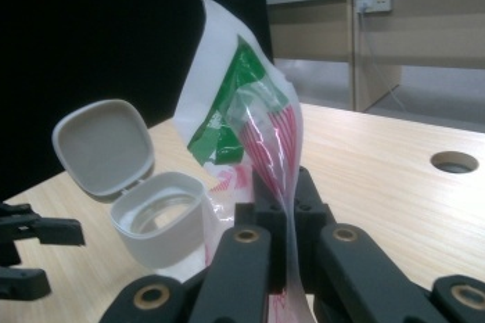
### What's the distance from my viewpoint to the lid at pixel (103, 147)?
Around 25.6 cm.

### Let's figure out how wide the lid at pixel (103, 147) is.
Around 7.6 cm.

